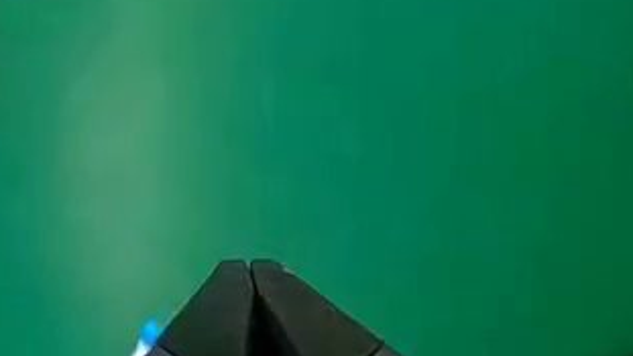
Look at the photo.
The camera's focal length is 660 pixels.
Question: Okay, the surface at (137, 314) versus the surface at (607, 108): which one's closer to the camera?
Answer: The surface at (137, 314).

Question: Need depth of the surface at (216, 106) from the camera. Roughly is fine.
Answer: 27cm.

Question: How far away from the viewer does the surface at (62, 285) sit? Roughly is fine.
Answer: 23cm.

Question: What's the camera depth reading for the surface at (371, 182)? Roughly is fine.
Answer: 28cm.

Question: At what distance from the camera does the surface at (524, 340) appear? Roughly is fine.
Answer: 28cm.

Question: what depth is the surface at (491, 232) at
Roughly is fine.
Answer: 29cm.

